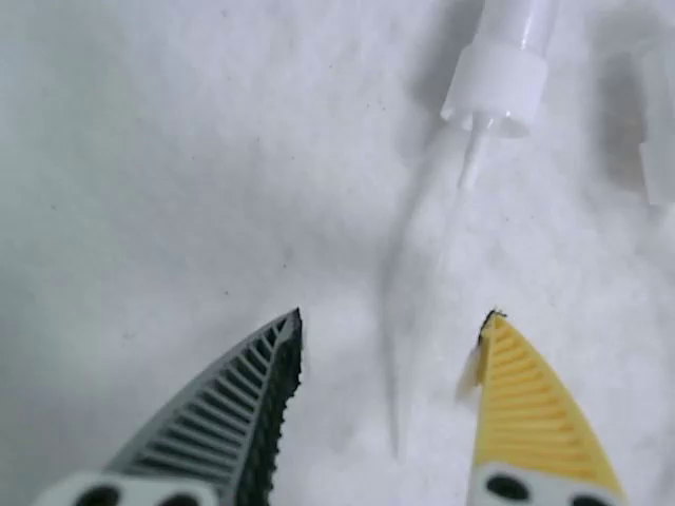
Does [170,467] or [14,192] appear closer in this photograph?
[170,467]

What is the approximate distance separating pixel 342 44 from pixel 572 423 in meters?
0.109

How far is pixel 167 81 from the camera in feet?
0.448

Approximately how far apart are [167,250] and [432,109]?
0.288ft

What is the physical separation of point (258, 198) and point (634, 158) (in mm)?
107

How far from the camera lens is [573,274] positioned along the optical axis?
13.8cm

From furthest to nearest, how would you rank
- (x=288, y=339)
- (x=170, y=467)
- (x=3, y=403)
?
(x=3, y=403) → (x=288, y=339) → (x=170, y=467)

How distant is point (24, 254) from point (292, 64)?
0.324ft

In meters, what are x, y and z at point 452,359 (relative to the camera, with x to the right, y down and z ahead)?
(0.034, 0.031, 0.143)

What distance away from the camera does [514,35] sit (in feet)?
0.365

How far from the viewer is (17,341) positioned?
0.149 m

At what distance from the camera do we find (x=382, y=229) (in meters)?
0.139

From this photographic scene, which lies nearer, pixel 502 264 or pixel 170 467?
pixel 170 467

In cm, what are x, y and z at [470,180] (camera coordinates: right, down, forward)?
(3.7, -2.1, 13.3)

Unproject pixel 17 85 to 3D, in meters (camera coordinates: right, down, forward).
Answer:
(-0.094, -0.049, 0.139)

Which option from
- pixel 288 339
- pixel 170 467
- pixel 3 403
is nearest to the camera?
pixel 170 467

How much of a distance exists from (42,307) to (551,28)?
0.162 meters

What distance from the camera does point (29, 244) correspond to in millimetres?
144

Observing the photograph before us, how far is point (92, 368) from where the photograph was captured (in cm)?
14.9

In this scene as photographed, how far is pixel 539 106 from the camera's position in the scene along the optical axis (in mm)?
133

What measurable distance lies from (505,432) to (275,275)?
76mm

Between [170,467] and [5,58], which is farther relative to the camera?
[5,58]

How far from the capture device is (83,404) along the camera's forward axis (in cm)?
15.1
